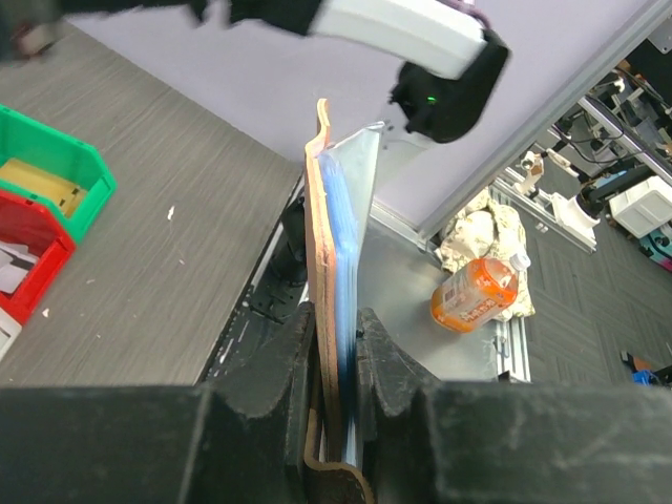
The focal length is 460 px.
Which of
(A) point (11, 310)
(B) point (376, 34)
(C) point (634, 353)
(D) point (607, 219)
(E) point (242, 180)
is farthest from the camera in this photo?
(D) point (607, 219)

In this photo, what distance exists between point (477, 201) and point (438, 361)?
398 millimetres

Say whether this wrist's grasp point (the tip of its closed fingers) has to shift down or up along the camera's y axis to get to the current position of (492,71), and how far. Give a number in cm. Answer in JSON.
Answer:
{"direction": "up", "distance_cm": 19.7}

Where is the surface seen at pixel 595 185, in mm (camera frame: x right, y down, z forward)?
(777, -199, 1342)

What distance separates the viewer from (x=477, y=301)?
78.9 cm

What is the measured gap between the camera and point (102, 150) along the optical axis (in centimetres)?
70.0

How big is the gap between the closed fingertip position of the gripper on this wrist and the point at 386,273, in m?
0.735

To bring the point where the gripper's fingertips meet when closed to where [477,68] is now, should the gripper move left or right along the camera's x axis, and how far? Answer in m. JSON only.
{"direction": "right", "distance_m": 0.138}

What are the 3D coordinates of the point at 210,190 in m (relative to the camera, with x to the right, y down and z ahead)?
(-0.212, -0.104, 0.768)

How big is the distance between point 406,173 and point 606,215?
4.222m

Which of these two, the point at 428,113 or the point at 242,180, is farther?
the point at 242,180

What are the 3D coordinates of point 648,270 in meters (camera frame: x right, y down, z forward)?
(2.934, 0.172, 4.196)

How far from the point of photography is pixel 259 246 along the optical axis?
0.753 metres

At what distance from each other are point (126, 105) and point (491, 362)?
32.27 inches

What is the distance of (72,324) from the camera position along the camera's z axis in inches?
20.86

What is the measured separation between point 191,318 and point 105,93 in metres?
0.440

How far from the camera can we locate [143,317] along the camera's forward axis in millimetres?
578

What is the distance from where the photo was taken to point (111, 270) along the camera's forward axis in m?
0.594

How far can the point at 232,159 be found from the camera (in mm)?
843

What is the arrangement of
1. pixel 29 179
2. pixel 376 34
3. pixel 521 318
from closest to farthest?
pixel 376 34 < pixel 29 179 < pixel 521 318

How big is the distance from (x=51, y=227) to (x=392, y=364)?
1.813 feet

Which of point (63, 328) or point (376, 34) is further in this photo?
point (63, 328)

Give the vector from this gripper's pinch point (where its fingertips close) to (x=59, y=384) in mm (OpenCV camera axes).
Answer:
(-297, 124, 337)

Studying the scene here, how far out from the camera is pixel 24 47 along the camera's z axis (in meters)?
0.239

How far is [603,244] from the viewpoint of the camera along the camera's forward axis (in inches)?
157.46

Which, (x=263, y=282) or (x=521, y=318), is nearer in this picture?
(x=263, y=282)

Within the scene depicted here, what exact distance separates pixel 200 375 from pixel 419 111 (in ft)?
1.356
